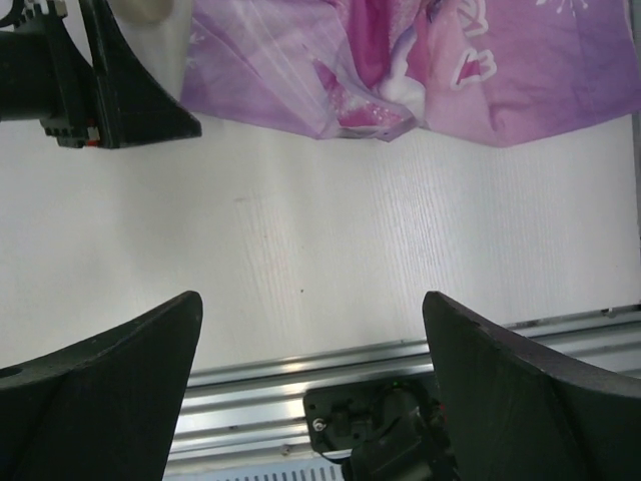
Is the spot at pixel (160, 442) more in the foreground than the spot at pixel (215, 321)?
Options: No | Yes
=> Yes
Give the depth of the spot at pixel (234, 169) relative to the camera.
Options: 385 mm | 135 mm | 649 mm | 228 mm
=> 385 mm
Is the spot at pixel (230, 190) more distant from the camera than 200 mm?
Options: No | Yes
=> Yes
distance from camera to the spot at pixel (294, 181)?
Options: 88 mm | 386 mm | 184 mm | 42 mm
=> 386 mm
What's the distance from my viewpoint to the spot at pixel (568, 27)?
Options: 1388 mm | 703 mm | 2741 mm | 356 mm
=> 356 mm
Say the depth of the spot at pixel (85, 232).
Options: 606 mm | 923 mm | 262 mm | 398 mm
=> 398 mm
